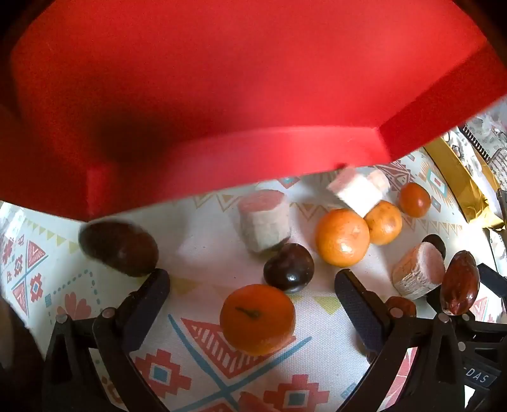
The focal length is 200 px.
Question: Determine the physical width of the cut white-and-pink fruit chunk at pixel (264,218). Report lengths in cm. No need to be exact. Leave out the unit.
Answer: 3

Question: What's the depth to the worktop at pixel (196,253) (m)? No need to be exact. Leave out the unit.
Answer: 0.12

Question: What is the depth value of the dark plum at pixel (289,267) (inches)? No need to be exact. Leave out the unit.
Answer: 4

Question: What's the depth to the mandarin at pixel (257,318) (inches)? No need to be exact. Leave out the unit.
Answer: 3

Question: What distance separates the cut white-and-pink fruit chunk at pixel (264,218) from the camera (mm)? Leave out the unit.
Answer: 99

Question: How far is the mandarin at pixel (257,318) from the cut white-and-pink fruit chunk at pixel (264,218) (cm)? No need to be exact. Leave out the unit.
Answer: 5

